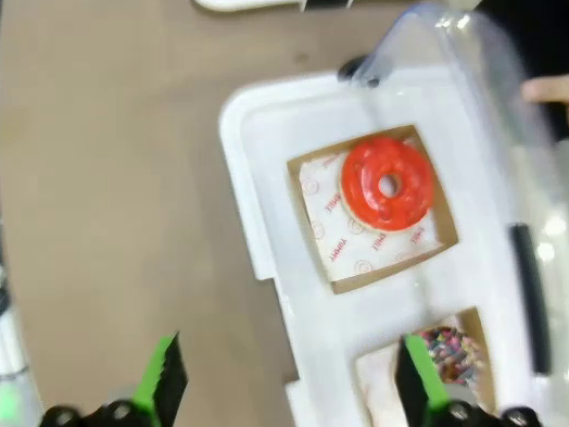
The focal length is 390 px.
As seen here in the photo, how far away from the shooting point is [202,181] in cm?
37.2

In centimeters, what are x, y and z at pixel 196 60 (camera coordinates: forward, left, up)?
(39.3, 9.4, 16.5)

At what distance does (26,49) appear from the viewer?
369 mm

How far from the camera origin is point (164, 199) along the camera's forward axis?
0.36 meters

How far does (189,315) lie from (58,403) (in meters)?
0.17

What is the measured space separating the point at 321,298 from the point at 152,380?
27.2 cm

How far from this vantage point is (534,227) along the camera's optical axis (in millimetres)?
198

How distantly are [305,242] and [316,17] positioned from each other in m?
0.26

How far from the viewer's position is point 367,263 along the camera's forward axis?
375 mm

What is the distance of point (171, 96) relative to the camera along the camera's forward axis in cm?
38.2

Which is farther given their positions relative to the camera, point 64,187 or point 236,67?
point 236,67

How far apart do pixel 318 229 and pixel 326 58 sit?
0.634 ft

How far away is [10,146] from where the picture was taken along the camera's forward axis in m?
0.35

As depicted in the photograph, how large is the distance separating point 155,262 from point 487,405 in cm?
37.6

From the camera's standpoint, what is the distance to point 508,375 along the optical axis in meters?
0.38

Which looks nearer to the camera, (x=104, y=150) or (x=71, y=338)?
(x=71, y=338)

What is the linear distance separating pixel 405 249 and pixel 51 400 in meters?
0.40

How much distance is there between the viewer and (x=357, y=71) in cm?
34.7

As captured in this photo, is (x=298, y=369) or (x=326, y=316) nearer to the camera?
(x=298, y=369)

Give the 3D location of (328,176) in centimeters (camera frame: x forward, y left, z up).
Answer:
(38.3, -4.3, 3.6)

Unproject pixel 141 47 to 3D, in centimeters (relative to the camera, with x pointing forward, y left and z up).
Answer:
(38.7, 15.6, 18.5)
